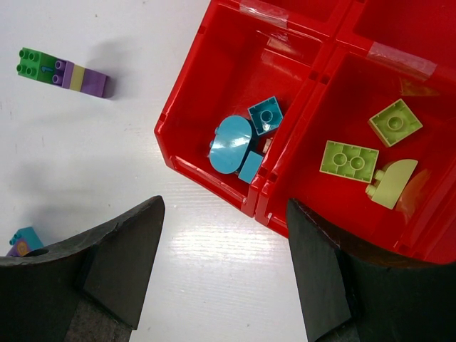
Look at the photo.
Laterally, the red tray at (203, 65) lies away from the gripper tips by 1.0 inches to the left.
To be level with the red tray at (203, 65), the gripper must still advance 6.6 inches.
